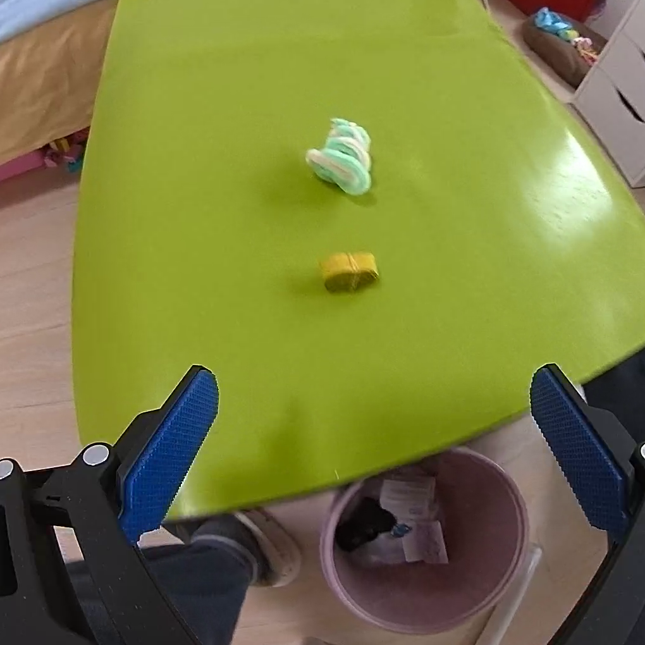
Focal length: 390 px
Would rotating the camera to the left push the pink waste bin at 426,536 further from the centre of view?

Yes

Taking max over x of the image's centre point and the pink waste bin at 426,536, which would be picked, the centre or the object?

The object

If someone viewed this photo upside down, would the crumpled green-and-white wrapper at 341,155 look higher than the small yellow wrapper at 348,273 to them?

No

